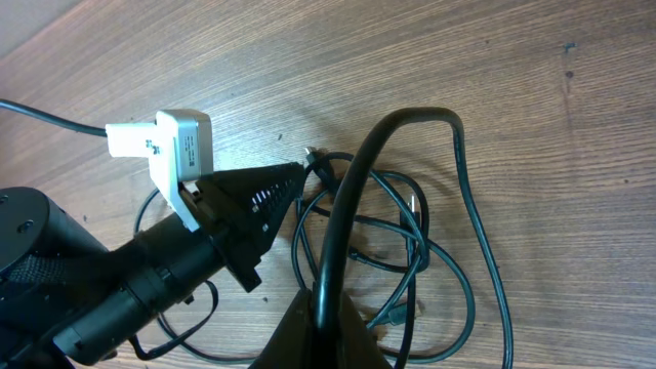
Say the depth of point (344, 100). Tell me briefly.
Point (344, 100) sits about 31.0 cm away.
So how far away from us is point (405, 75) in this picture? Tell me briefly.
Looks like 28.6 cm.
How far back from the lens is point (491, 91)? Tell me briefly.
25.7 cm, roughly.
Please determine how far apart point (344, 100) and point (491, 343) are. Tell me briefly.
About 23.6 cm, straight-line.
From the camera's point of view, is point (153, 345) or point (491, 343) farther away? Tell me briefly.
I'd go with point (153, 345).
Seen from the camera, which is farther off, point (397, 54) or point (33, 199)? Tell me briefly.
Farther: point (397, 54)
